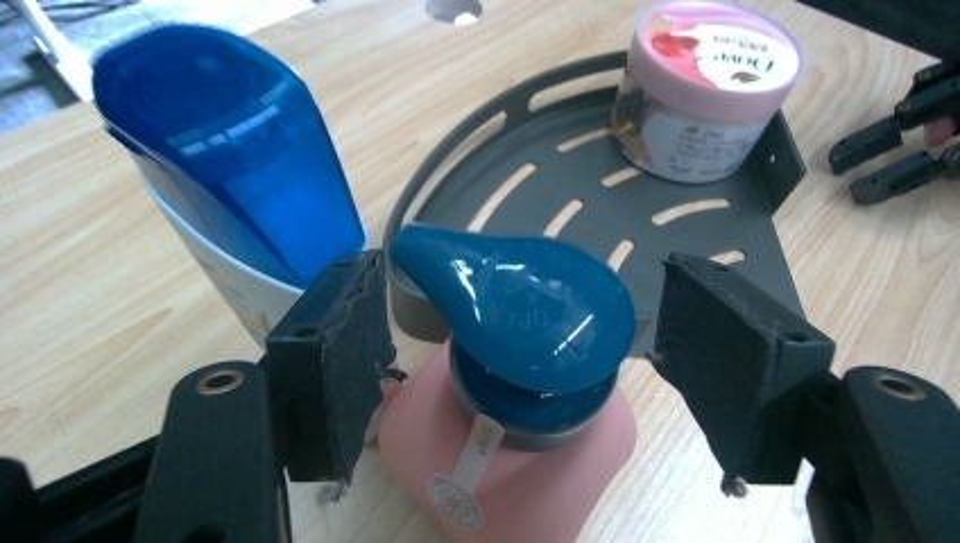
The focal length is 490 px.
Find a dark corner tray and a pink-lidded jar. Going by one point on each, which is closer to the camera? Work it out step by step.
Dark corner tray: at (506, 150), depth: about 32.3 cm
Pink-lidded jar: at (714, 59), depth: about 27.1 cm
Comparison: 27.1 < 32.3
Closer to the camera: pink-lidded jar
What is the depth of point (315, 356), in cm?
6.9
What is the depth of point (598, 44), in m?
0.405
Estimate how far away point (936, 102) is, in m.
0.294
